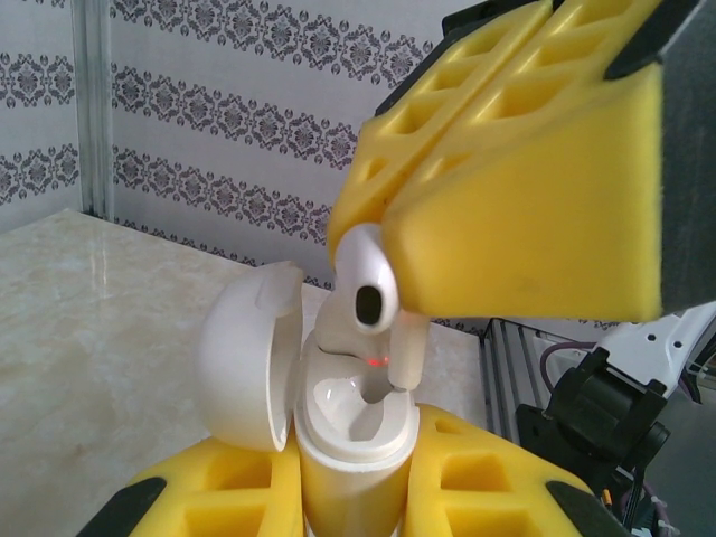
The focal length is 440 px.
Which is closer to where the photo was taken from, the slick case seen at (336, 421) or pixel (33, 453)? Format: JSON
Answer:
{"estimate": "slick case seen at (336, 421)"}
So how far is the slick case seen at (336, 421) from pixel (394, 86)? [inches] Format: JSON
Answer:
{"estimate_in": 24.6}
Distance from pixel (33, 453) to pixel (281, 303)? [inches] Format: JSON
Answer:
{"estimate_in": 15.8}
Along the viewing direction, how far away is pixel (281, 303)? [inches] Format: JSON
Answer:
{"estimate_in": 2.8}
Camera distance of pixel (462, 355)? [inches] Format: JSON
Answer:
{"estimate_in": 24.3}
